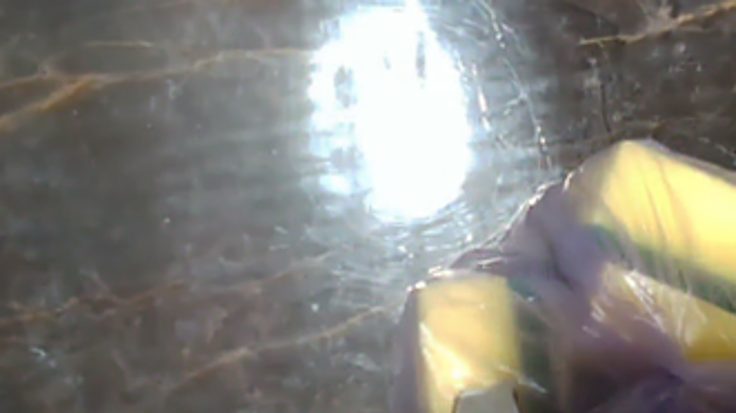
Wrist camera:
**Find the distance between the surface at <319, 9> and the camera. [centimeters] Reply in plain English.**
Looks like 32.2 cm.

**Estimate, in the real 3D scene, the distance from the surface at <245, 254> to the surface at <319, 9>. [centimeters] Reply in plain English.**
I'd say 8.1 cm.

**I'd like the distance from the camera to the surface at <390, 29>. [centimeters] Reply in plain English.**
About 31.9 cm from the camera.

